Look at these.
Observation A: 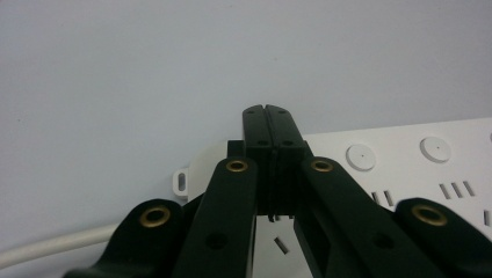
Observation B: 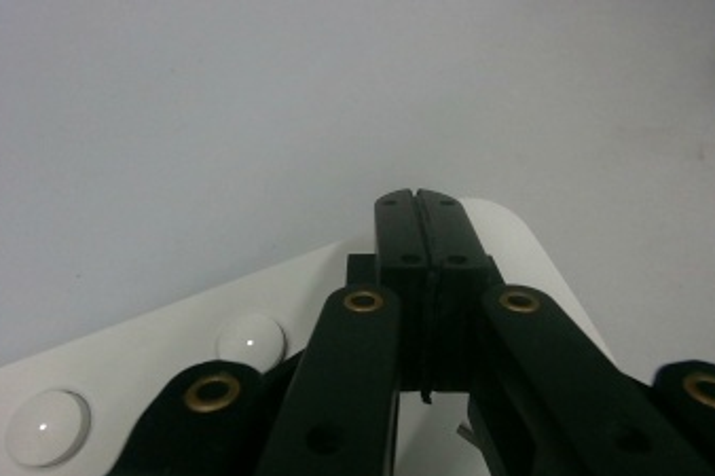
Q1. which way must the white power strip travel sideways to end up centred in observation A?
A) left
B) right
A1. A)

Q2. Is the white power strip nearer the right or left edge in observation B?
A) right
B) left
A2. B)

